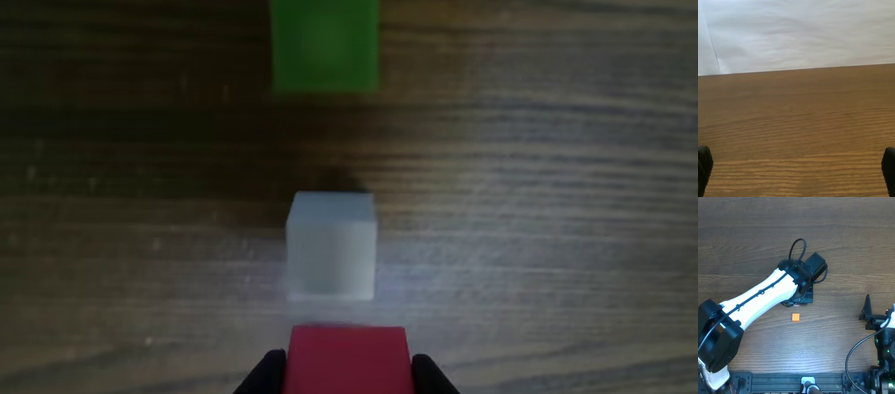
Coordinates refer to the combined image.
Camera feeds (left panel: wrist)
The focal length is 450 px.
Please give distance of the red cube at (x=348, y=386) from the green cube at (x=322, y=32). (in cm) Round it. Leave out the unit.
8

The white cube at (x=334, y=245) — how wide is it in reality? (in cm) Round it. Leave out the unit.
3

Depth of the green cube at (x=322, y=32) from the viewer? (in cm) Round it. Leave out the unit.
11

